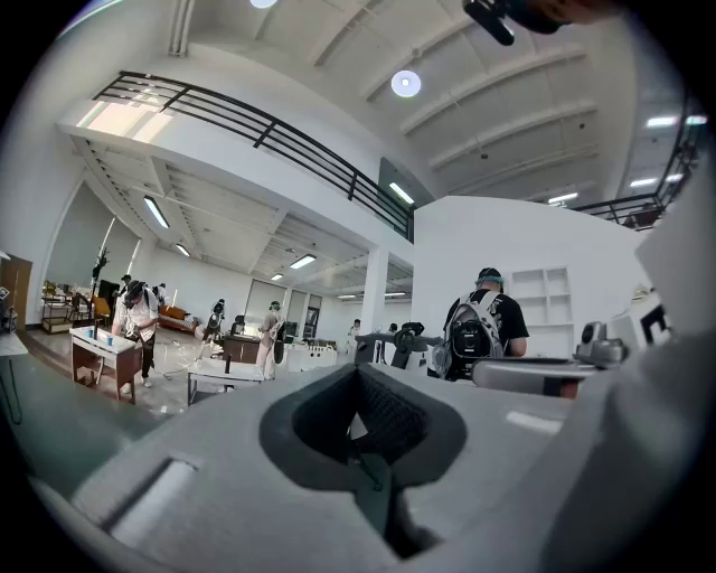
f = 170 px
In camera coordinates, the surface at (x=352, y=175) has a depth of 8.7 feet.
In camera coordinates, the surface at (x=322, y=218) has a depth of 6.6 feet.
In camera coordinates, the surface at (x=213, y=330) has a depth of 13.5 feet.
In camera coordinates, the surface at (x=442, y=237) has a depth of 9.5 feet.
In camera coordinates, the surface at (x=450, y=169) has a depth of 14.7 feet.
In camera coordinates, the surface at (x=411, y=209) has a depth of 12.5 feet.
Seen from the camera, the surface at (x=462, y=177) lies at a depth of 15.1 feet.
